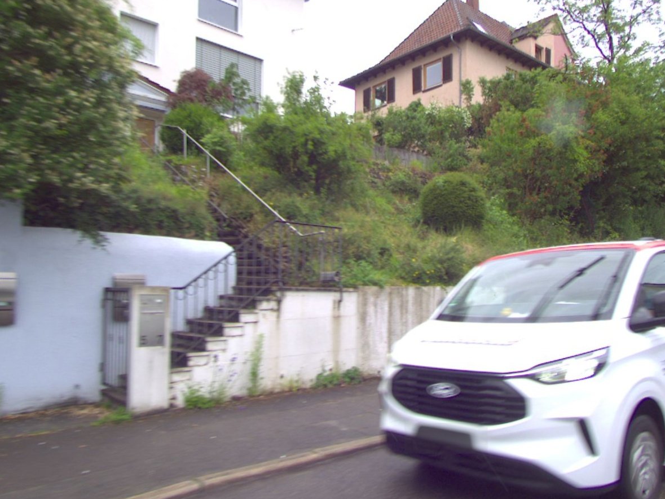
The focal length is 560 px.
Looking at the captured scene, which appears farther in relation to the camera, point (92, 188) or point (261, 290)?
point (261, 290)

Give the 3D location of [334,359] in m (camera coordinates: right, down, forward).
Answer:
(0.03, 1.61, 8.42)

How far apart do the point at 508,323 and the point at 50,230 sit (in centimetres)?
572

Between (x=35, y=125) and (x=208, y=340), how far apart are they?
305 cm

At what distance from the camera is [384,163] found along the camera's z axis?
601 inches

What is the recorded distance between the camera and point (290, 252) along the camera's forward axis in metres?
7.94

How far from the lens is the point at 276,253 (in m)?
9.60

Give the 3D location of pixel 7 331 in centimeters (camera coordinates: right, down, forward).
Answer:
(-392, 95, 668)

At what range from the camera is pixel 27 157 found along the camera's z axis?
5725 mm

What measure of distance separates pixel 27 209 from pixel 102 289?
1323 millimetres

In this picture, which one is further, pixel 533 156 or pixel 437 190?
pixel 533 156

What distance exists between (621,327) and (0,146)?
5772mm

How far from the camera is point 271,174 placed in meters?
12.6

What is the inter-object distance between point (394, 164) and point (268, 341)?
352 inches

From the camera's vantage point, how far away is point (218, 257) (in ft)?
27.7

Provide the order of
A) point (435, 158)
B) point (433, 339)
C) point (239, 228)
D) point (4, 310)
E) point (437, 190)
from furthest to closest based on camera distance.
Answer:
point (435, 158)
point (437, 190)
point (239, 228)
point (4, 310)
point (433, 339)

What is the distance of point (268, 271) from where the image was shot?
32.3ft

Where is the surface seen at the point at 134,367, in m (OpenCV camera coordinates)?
(-2.29, 1.31, 6.40)

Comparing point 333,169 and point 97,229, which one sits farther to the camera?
point 333,169

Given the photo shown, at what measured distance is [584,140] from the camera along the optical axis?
44.9 ft

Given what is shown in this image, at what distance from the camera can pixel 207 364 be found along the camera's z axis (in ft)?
23.3

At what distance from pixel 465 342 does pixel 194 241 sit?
5163 millimetres

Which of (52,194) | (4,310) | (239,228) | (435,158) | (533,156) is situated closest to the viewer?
(4,310)
